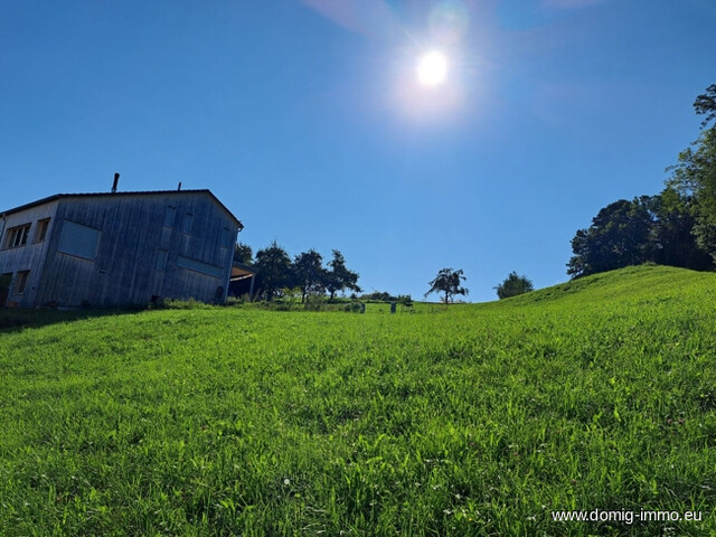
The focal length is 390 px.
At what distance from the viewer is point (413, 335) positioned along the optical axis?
9.43m

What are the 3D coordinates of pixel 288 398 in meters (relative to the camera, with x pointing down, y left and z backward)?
(1.84, 0.98, -5.54)

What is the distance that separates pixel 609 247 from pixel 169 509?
3004 inches

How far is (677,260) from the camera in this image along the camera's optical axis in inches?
2216

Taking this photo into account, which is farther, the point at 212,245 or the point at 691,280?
the point at 212,245

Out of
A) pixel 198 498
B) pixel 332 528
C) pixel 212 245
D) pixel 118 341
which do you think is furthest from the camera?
pixel 212 245

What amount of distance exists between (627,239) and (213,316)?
226ft

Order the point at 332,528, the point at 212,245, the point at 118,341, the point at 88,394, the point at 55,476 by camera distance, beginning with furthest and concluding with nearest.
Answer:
the point at 212,245
the point at 118,341
the point at 88,394
the point at 55,476
the point at 332,528

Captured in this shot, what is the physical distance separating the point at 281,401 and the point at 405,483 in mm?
2649

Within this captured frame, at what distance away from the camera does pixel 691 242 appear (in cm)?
5472

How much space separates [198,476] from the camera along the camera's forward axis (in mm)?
3645

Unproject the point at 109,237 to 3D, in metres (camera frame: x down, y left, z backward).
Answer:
(-2.09, 16.92, -26.73)

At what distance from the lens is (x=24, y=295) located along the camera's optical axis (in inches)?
941

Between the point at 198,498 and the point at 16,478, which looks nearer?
the point at 198,498

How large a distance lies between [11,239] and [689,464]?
36.9 meters

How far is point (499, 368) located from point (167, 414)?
4.79m

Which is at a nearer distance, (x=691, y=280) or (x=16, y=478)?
(x=16, y=478)

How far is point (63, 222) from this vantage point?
957 inches

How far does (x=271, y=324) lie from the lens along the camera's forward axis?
14.2m

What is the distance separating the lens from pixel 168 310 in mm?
22672

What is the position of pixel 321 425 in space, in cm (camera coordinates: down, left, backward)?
(186, 43, -464)

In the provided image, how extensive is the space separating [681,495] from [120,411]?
6.44 metres

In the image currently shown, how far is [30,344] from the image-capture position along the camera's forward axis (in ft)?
43.2
